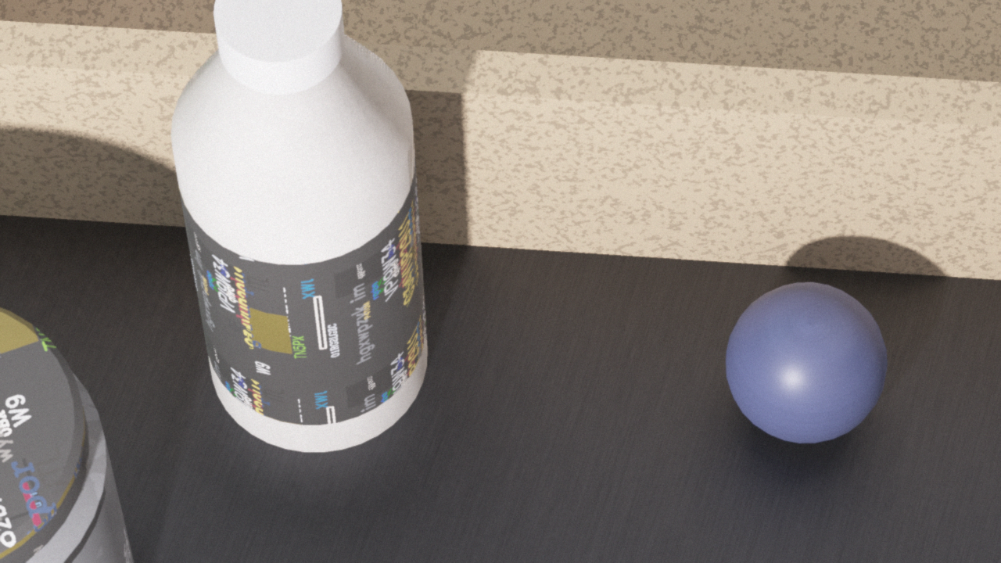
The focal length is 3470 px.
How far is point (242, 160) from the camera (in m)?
0.83
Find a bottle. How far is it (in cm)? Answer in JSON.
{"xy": [303, 226], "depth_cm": 84.1}
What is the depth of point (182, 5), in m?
1.01
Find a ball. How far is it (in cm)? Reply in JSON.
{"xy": [806, 363], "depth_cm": 90.3}
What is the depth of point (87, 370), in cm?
95.1
